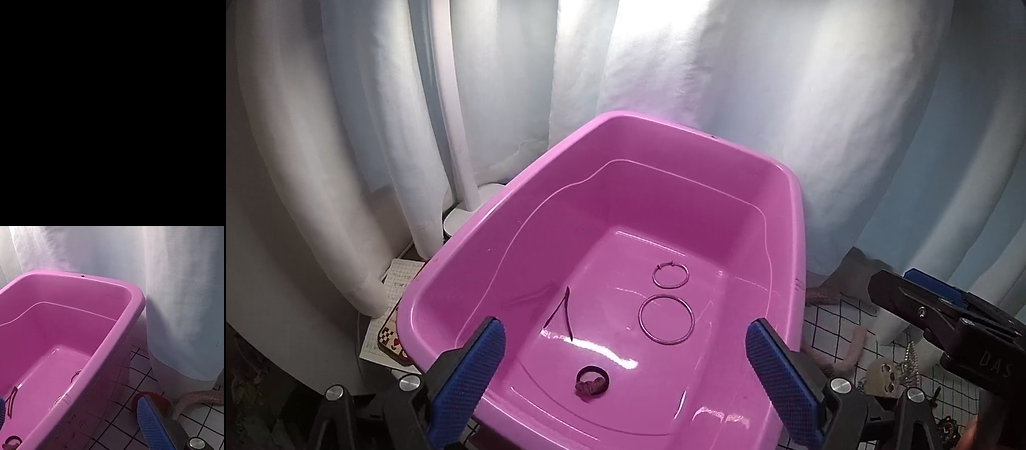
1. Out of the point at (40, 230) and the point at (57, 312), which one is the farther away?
The point at (57, 312)
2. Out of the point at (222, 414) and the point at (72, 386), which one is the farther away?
The point at (222, 414)
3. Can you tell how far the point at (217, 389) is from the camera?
37 cm
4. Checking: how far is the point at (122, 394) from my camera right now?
39 cm
